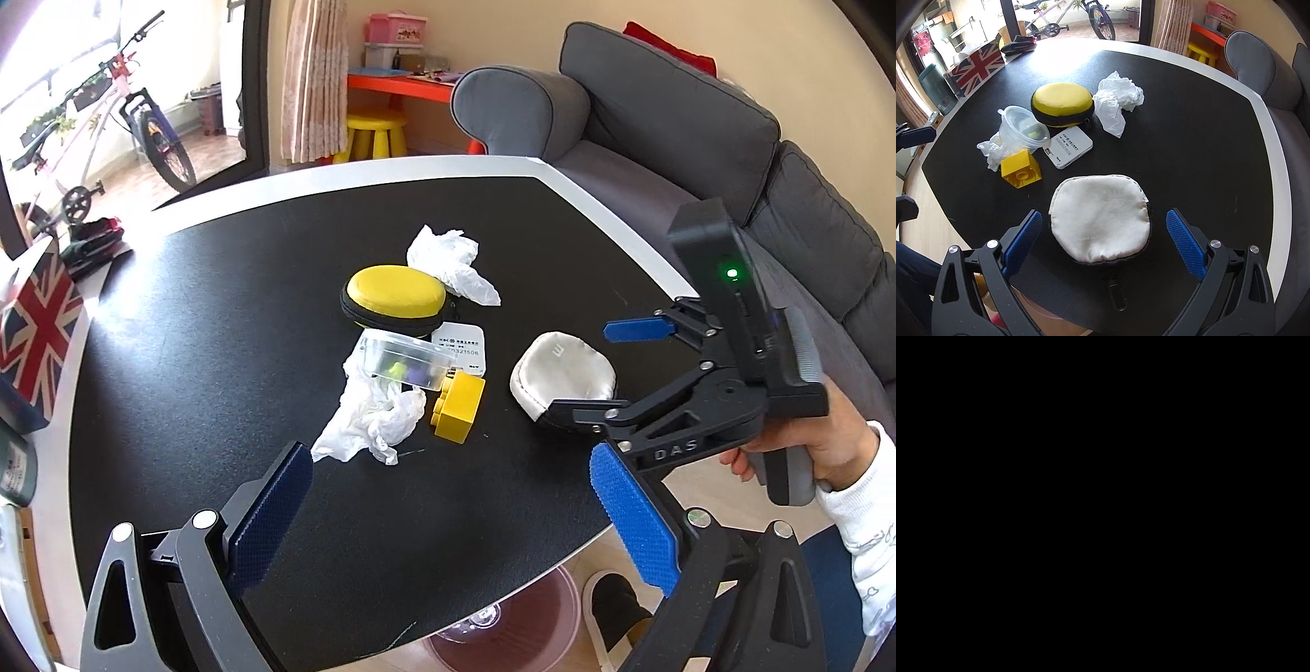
* **closer to viewer point x=1074, y=151 vs the white pouch at x=1100, y=217:** white pouch at x=1100, y=217
* **point x=975, y=96 distance from lens (cm):** 26.1
* **point x=1008, y=113 observed depth (cm):** 13.3
* **point x=981, y=121 distance to camera (cm):** 21.1
* **farther one between point x=1146, y=183 and point x=1002, y=100:** point x=1002, y=100
